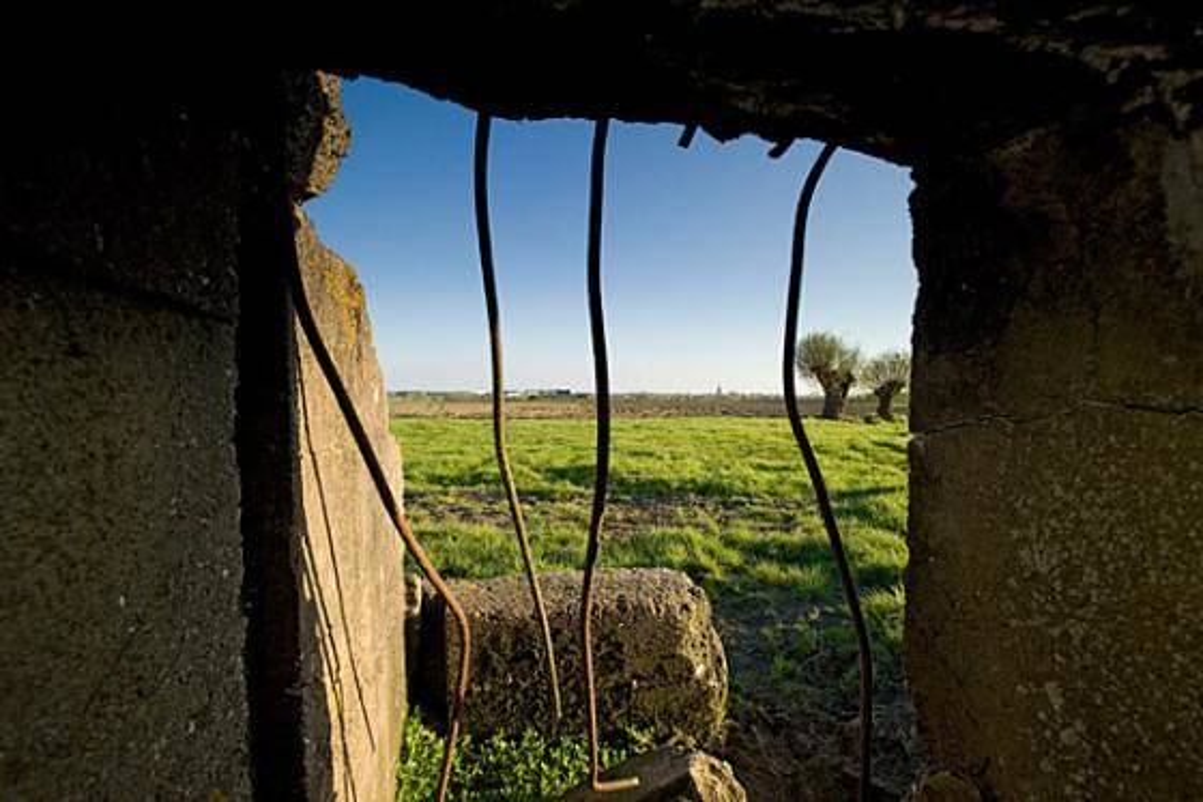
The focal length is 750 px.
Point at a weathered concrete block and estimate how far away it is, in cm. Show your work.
Position in the image: (346, 553)
Edge pixels: (303, 222), (359, 798)
Size in pixels = √((359 - 303)² + (798 - 222)²) = 579 px
Actual size ≈ 92.9 cm
Distance from the camera = focal length × actual size / size in pixels = 750 × 92.9 / 579 = 120.3 cm
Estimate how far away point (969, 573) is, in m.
0.910
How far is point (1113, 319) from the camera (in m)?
0.801
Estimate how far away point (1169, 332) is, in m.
0.773
